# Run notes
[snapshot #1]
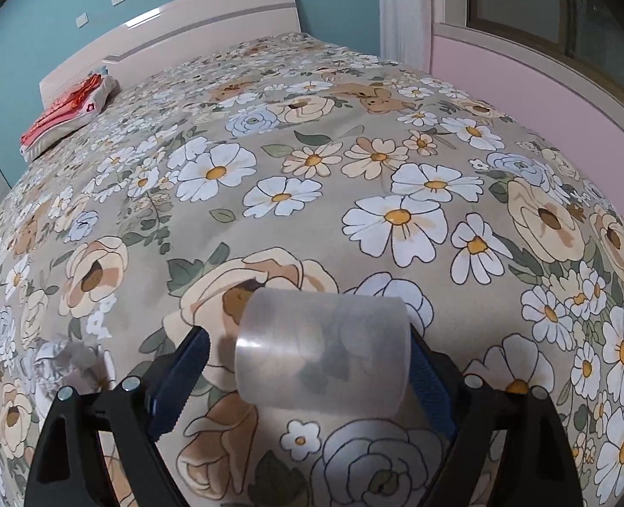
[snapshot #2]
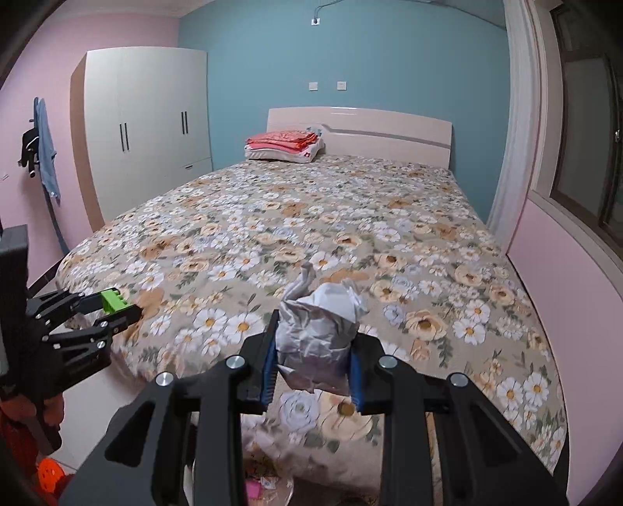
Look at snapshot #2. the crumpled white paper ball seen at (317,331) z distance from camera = 8.4 cm
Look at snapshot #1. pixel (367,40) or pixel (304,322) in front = pixel (304,322)
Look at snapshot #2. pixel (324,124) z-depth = 199.3 cm
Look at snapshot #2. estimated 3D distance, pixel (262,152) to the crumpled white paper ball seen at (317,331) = 207.7 cm
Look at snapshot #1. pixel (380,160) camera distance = 20.9 cm
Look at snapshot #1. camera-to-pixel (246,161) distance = 23.3 cm
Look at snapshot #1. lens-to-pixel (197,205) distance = 20.0 cm
